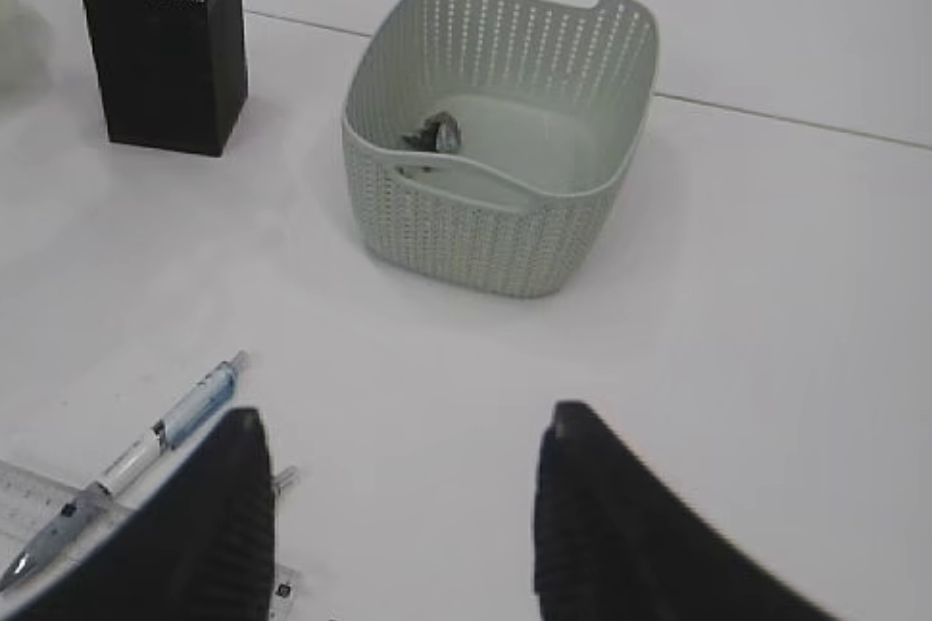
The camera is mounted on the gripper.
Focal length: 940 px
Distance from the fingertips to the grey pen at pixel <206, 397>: 35.2 cm.
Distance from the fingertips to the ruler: 34.7 cm.
